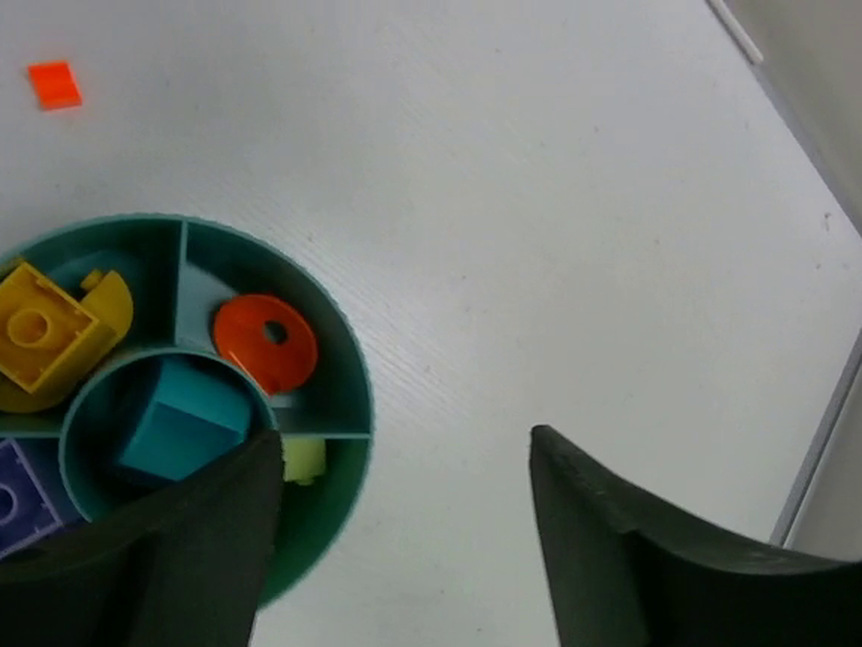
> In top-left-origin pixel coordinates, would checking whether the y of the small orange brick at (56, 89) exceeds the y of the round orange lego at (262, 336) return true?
no
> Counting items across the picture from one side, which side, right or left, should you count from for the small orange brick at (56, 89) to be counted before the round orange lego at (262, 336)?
left
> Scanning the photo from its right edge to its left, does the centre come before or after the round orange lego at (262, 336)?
before
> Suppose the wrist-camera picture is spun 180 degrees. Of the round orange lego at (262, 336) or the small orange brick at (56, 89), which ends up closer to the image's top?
the round orange lego
